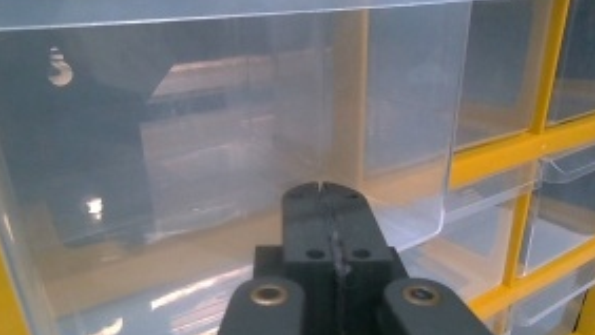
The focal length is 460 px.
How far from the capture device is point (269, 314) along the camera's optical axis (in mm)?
69

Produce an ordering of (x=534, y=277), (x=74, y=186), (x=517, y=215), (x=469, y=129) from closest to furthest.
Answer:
(x=74, y=186), (x=469, y=129), (x=517, y=215), (x=534, y=277)

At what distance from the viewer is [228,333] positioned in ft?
0.209

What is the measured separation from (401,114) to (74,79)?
0.121 meters

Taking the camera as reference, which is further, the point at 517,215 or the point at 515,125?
the point at 517,215

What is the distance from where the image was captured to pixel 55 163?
0.317 feet

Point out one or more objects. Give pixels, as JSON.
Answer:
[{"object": "clear plastic drawer", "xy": [184, 142]}]

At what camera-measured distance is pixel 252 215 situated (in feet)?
0.516

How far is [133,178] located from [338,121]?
7.8 cm

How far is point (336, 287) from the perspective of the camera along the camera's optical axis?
0.086 metres

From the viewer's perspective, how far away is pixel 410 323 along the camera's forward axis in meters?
0.068

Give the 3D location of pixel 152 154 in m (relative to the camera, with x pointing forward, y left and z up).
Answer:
(0.120, 0.038, 0.003)

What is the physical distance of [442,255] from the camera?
239mm

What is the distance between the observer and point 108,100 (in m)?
0.103

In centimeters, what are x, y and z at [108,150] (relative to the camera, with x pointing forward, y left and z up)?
(10.8, 4.5, 0.4)

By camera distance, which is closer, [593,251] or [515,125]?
[515,125]

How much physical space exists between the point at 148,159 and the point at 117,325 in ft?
0.161
